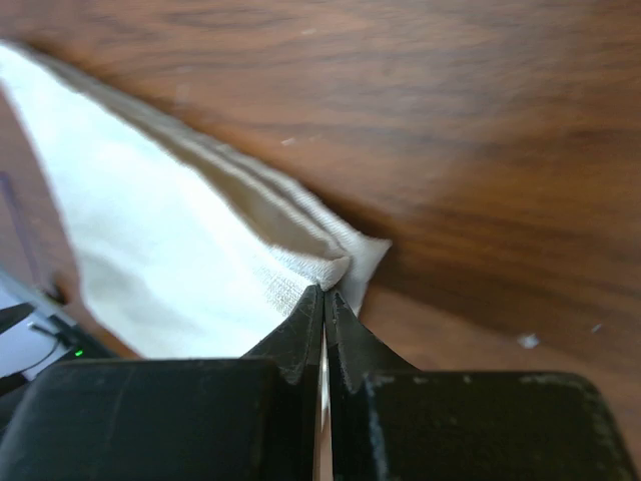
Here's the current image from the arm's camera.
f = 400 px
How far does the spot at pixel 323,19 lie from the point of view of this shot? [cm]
Estimated at 10.8cm.
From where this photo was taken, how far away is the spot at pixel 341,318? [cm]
The spot at pixel 341,318 sits about 10.8cm away.
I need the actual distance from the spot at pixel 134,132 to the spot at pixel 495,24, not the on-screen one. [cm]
Just about 15.5cm.
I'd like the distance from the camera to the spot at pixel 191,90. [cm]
15.2cm from the camera.
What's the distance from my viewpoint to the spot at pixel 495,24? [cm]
Looks like 8.6cm.
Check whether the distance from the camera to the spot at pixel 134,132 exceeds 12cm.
Yes.
